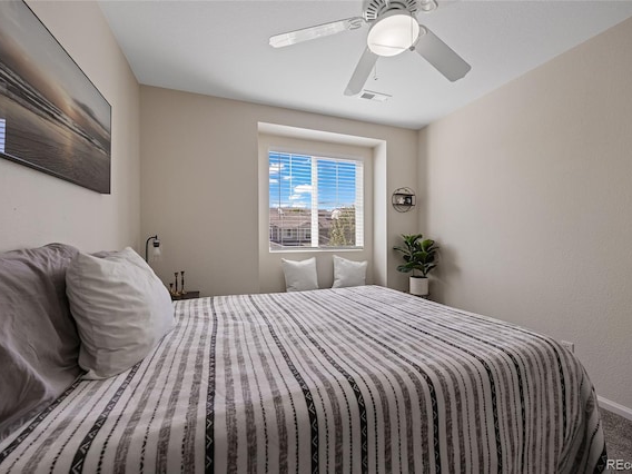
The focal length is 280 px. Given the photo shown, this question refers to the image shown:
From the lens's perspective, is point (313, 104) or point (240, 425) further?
point (313, 104)

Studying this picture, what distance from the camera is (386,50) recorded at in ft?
4.82

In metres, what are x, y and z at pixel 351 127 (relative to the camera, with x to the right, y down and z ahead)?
(0.45, -1.38, 3.47)

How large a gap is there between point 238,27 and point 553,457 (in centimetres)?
285

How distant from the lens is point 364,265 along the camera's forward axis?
369cm

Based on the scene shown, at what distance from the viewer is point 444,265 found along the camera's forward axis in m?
3.38

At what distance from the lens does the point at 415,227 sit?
3836 mm

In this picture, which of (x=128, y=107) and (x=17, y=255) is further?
(x=128, y=107)

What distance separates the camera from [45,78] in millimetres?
1149

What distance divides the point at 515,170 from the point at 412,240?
135 centimetres

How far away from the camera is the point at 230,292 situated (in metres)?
2.92

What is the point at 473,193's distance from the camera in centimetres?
298

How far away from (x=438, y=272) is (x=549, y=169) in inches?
63.7

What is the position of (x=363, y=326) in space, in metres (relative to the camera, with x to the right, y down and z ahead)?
(0.24, 0.46, 1.40)

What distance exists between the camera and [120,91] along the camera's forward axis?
2.14 meters

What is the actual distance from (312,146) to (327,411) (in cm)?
339

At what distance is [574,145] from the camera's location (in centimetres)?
209

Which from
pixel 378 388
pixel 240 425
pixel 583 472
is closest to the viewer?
pixel 240 425

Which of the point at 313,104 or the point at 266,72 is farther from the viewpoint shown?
the point at 313,104

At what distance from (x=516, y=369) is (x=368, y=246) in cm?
299

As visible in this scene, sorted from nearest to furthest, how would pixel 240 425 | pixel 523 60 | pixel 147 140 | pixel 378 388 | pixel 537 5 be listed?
pixel 240 425, pixel 378 388, pixel 537 5, pixel 523 60, pixel 147 140

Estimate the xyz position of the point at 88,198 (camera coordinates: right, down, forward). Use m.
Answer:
(-1.29, -0.22, 1.60)

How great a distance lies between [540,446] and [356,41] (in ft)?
8.20
